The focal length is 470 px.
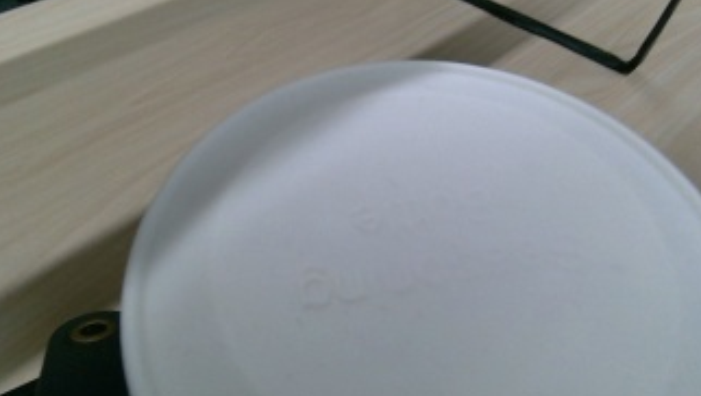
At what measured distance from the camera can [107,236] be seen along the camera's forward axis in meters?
0.213

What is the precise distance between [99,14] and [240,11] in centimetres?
10.2

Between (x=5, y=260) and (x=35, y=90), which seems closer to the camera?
(x=5, y=260)

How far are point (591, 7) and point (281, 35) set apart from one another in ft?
0.805

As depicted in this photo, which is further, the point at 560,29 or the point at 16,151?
the point at 560,29

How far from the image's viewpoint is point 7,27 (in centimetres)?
32.5

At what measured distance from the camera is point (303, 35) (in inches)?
13.17

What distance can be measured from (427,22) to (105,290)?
0.922 ft

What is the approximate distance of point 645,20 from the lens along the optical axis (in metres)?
0.371

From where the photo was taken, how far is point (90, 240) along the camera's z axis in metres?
0.211

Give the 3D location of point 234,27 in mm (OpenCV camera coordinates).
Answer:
(-83, -121, 338)

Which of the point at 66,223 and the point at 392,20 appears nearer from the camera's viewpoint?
the point at 66,223

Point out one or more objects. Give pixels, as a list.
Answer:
- round white lid [445, 283]

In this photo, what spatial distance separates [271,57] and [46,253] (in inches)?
7.11

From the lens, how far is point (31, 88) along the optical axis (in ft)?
0.927

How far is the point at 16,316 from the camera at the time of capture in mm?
185

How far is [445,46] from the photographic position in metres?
0.332

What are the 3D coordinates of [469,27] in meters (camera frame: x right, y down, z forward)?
(0.086, -0.124, 0.351)
